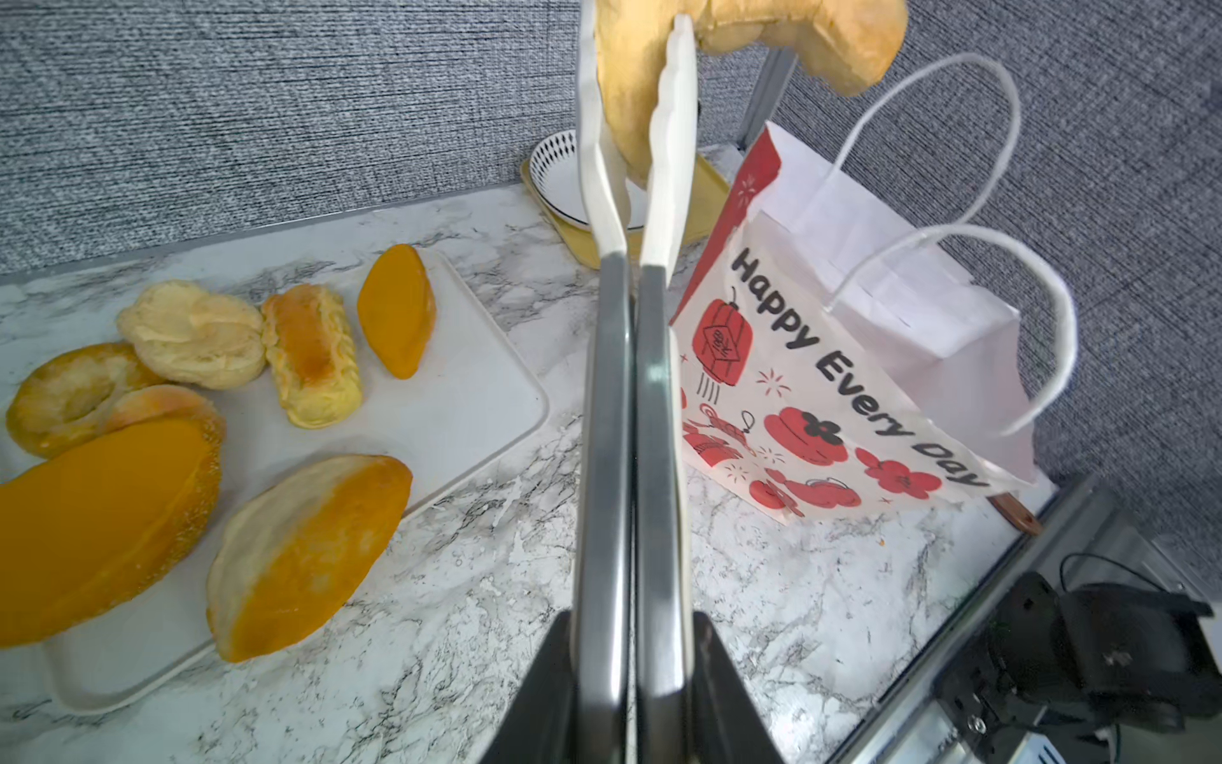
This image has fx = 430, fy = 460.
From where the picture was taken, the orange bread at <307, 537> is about 28.8 cm away.
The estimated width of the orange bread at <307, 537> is 9.3 cm.
